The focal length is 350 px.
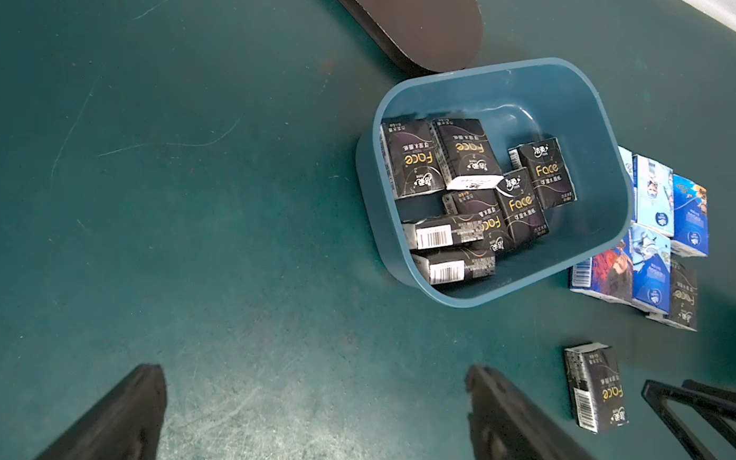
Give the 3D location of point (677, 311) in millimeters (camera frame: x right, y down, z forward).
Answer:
(312, 75, 426)

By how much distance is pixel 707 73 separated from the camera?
528 millimetres

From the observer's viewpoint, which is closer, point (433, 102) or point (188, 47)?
point (188, 47)

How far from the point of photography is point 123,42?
0.777ft

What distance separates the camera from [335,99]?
305 millimetres

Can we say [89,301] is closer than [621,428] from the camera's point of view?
Yes

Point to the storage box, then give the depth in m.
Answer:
(594, 116), 0.346 m

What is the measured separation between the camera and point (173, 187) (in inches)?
9.71

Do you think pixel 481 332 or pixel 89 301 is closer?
pixel 89 301

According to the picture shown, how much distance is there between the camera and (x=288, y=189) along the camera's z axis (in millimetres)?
282

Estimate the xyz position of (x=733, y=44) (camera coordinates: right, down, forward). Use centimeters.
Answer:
(51.5, -25.3, 56.3)

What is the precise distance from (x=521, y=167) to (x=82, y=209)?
375 millimetres

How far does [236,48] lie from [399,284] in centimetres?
23.3

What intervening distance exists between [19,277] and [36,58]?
0.15 m

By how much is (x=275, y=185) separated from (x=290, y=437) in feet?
0.58

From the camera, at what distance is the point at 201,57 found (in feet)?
0.85

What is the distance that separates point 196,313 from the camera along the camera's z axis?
249 mm

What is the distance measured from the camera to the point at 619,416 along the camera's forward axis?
382mm
